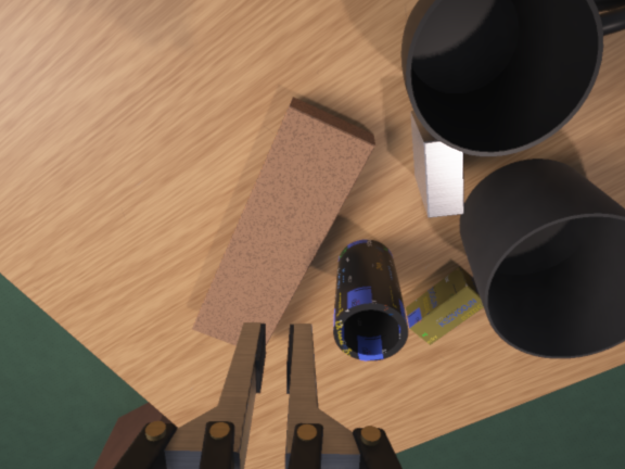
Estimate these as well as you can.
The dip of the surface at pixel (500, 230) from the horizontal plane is 88 degrees.
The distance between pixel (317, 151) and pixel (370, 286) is 0.09 meters.
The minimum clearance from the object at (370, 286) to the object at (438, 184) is 0.05 meters.
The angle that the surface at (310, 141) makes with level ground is 0 degrees.
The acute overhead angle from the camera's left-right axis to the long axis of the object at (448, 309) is 48 degrees.
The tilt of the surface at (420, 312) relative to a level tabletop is 89 degrees.
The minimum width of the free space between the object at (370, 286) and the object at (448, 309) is 0.03 meters.
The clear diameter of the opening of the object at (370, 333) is 0.04 meters.
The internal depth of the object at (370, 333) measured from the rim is 0.07 meters.
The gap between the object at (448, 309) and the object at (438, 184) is 0.08 meters.
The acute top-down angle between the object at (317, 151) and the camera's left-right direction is 66 degrees.
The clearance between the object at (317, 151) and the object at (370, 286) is 0.02 meters.
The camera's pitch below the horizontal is 60 degrees.
